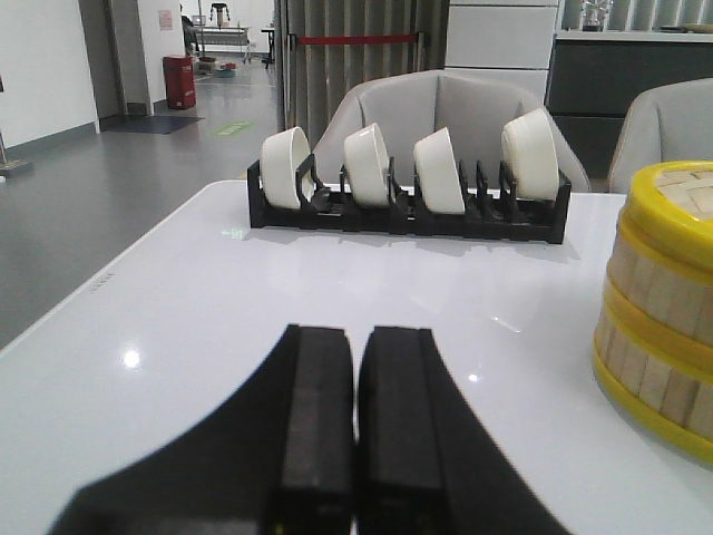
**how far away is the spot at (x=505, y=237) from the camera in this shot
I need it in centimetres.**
69.3 centimetres.

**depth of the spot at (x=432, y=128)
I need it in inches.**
41.4 inches.

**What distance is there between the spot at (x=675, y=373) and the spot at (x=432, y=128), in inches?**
30.1 inches.

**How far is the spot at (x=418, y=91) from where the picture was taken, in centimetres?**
104.3 centimetres.

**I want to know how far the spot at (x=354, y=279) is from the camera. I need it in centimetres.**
59.2 centimetres.

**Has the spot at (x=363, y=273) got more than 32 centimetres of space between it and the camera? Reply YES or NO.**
YES.

